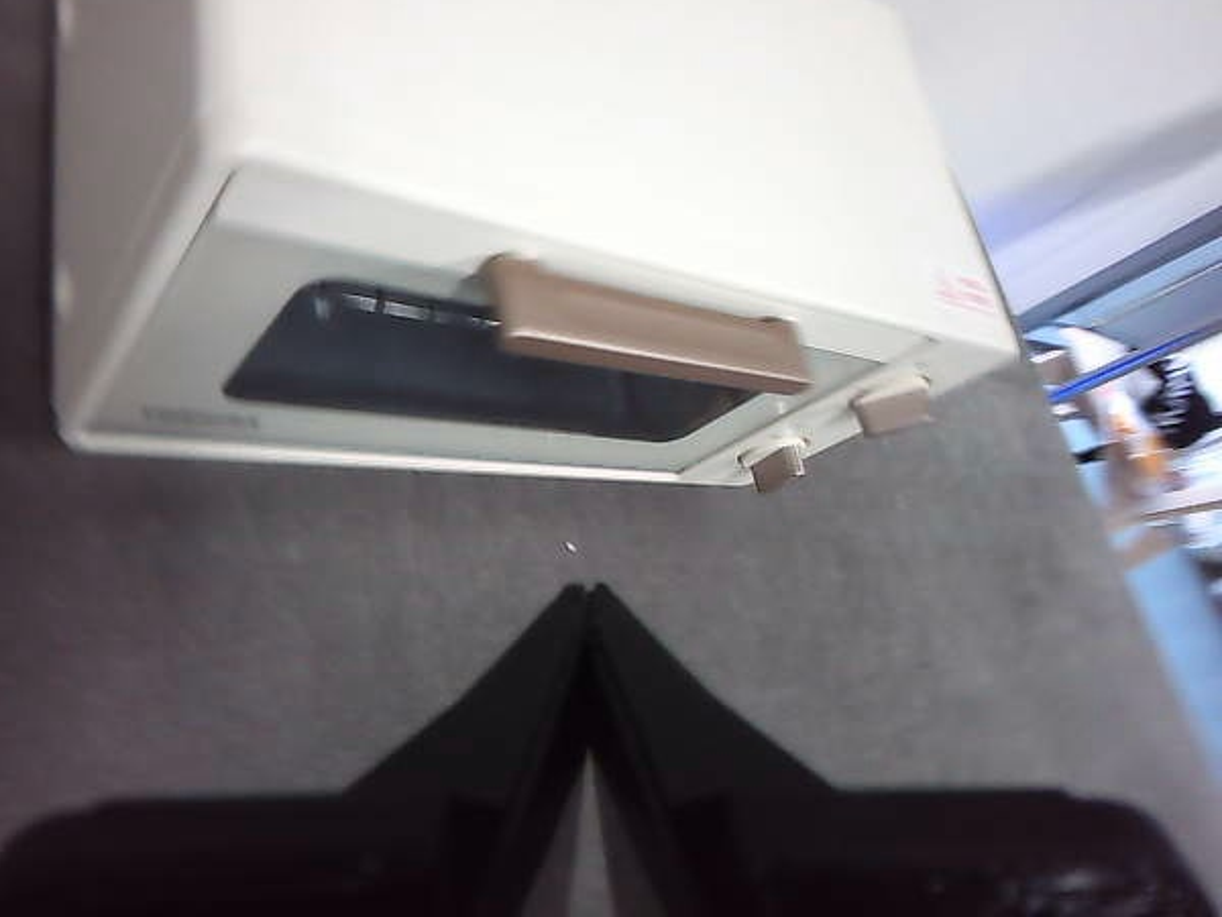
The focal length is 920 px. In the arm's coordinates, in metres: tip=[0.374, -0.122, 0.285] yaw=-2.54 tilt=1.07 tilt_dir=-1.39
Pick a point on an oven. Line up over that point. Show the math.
Oven: pixel (532, 164)
Going straight down, the gripper lands at: (94, 876)
Gap right in the picture ≈ 0.027 m
Gap up in the picture ≈ 0.170 m
Picture right, in the arm's axes = (cos(yaw), sin(yaw)) = (cos(-2.54), sin(-2.54)) = (-0.824, -0.566)
Picture up, in the arm's axes = (-sin(yaw), cos(yaw)) = (0.566, -0.824)
Move = gap right · picture right + gap up · picture up = 0.027 · (-0.824, -0.566) + 0.170 · (0.566, -0.824) = (0.074, -0.155) m
Target = tip + move = (0.374, -0.122) + (0.074, -0.155) = (0.448, -0.277) m
Distance to move = √(0.074² + (-0.155)²) = 0.172 m
Lined up before the move (within 0.02 m)? 0.172 ≥ 0.02, so no
